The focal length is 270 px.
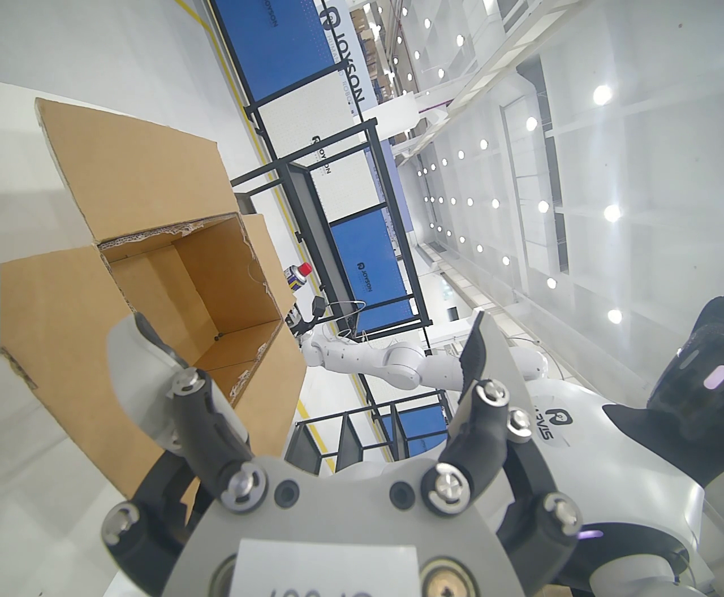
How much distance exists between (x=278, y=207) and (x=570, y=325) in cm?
532.6

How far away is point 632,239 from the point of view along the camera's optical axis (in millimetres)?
3420

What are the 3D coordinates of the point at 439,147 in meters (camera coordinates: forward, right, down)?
(6.032, 2.134, -3.538)

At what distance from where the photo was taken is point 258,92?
2745mm

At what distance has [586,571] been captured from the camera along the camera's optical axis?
0.270 metres

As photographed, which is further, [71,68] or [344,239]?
[344,239]

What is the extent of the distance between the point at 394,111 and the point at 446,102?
44.50 inches

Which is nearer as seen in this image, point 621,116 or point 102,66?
point 102,66

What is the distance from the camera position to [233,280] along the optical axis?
1.786 ft

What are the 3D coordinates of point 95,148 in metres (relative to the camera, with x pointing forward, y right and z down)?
(0.233, -0.233, -0.144)

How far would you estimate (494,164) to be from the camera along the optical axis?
495.2cm

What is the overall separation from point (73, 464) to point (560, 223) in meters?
5.797

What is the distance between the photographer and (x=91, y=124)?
0.230 meters

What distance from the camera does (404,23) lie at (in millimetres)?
4519

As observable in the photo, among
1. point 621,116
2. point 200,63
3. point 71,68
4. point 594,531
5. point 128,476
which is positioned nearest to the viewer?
point 128,476

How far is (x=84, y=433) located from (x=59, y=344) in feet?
0.198

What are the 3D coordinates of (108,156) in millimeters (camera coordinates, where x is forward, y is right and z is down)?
(246, -230, -143)

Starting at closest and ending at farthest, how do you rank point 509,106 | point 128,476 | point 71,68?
point 128,476, point 71,68, point 509,106

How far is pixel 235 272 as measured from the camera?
0.538 m

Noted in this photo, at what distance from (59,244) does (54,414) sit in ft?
1.020

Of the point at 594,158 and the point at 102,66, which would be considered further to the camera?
the point at 594,158

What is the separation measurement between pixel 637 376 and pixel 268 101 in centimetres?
630.3

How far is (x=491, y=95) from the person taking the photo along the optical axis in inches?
173.48
